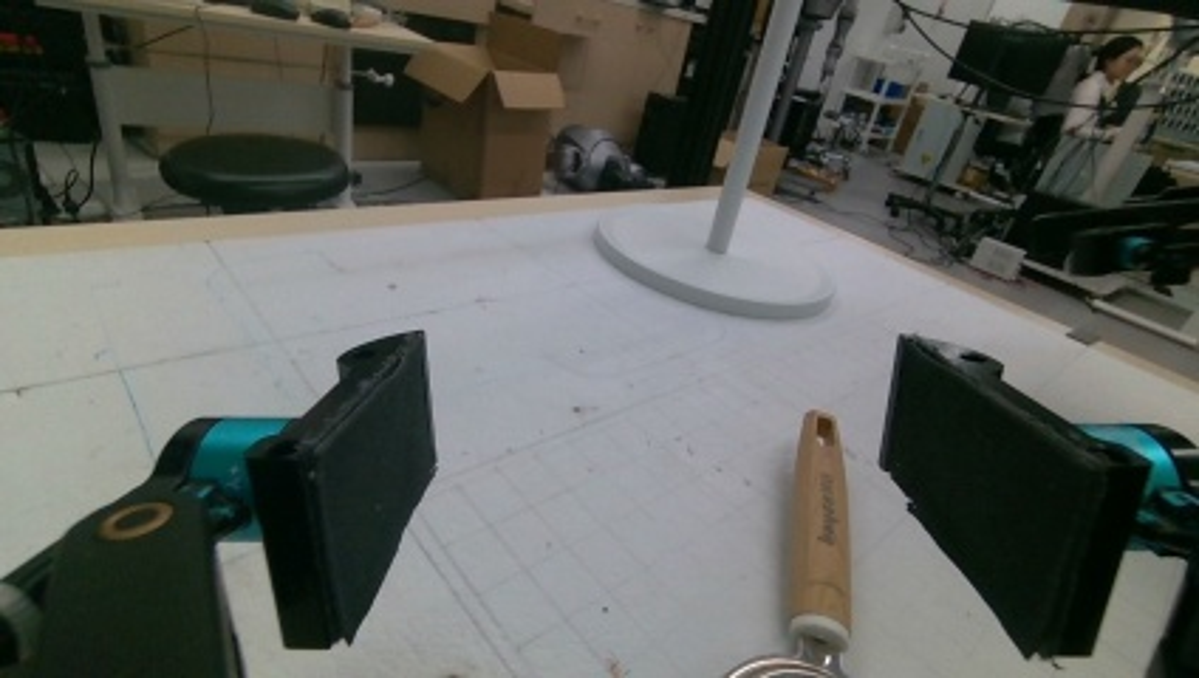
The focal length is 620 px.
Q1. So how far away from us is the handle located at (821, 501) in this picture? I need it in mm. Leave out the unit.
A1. 251

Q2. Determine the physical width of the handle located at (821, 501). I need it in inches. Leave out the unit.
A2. 0.8

